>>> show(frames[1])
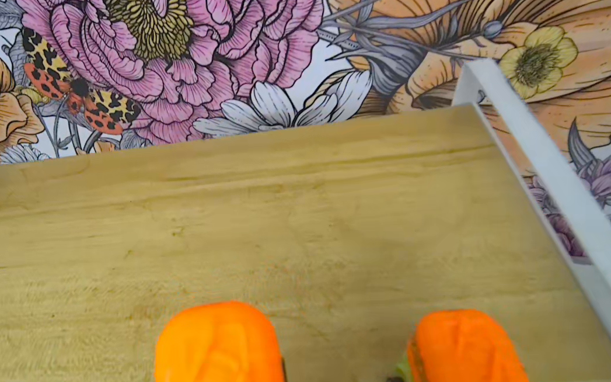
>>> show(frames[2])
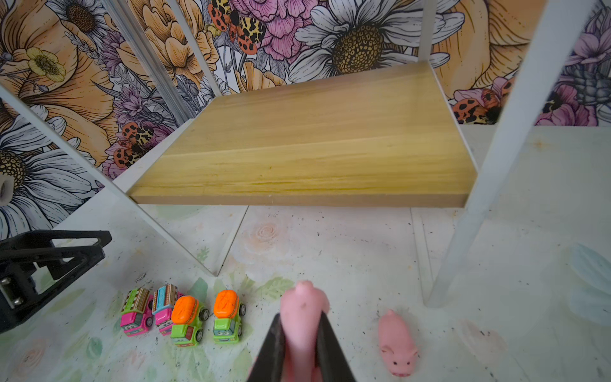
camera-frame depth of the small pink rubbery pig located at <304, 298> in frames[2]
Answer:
88 mm
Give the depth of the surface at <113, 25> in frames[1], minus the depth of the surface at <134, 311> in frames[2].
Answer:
140 mm
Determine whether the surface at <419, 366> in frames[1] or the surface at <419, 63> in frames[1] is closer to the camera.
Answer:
the surface at <419, 366> in frames[1]
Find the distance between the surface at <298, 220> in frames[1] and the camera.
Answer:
186 mm
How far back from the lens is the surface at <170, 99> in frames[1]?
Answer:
479 mm
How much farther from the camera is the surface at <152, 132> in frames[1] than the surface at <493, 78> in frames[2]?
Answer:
153 mm
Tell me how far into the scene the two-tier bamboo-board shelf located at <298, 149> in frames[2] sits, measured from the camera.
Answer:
188 mm
